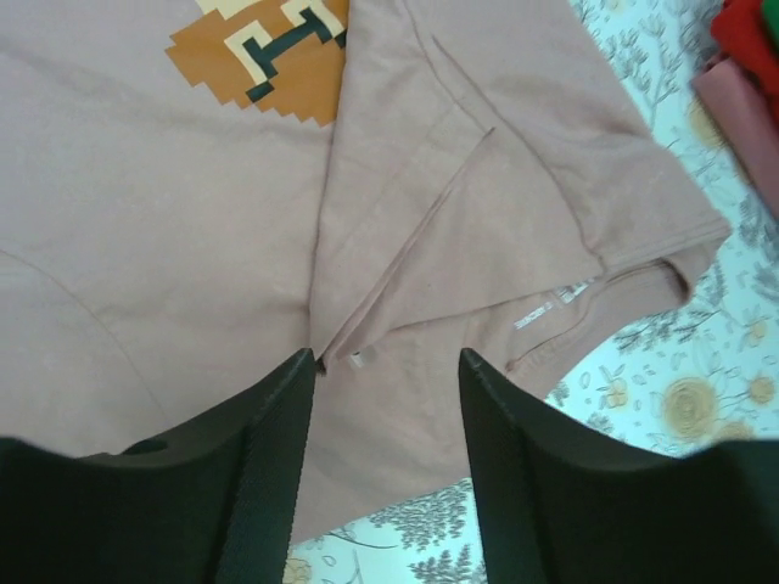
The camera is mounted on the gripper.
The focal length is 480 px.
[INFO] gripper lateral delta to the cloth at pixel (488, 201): 5 cm right.
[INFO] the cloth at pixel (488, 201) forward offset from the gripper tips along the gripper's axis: 13 cm.
